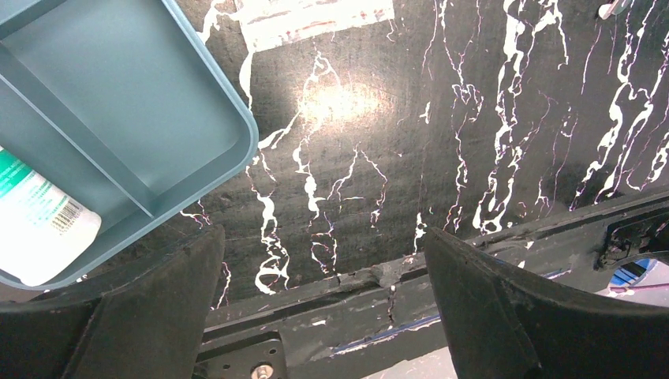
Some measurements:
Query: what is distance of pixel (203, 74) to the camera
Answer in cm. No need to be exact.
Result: 19cm
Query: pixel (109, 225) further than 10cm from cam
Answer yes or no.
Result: yes
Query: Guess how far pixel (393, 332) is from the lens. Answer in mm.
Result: 354mm
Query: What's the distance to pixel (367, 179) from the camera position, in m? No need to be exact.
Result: 0.26m
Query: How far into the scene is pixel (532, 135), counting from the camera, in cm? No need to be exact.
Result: 30cm
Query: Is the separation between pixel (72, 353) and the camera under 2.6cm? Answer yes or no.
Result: no
